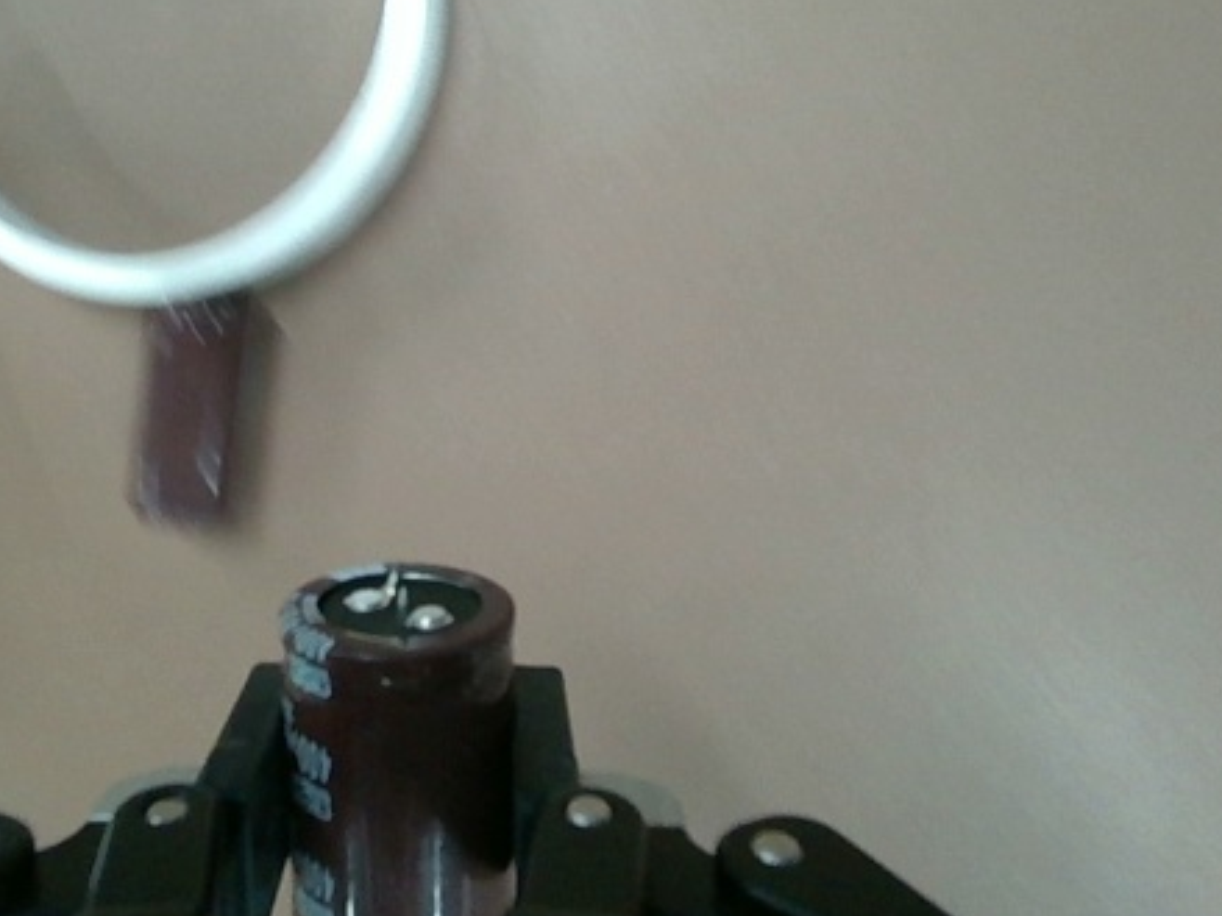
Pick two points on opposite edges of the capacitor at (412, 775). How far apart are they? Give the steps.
True size: about 2.8 cm
Opposite edges: (290, 775), (513, 775)
Size in the image = 513 - 290 = 223 px
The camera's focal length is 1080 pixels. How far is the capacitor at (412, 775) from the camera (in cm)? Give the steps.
Depth = focal length * true size / size in the image = 1080 * 2.8 / 223 = 13.6 cm
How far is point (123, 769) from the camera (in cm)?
32.7
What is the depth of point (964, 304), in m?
0.277
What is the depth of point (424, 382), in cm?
30.3
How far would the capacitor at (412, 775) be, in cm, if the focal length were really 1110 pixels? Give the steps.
Depth = focal length * true size / size in the image = 1110 * 2.8 / 223 = 13.9 cm
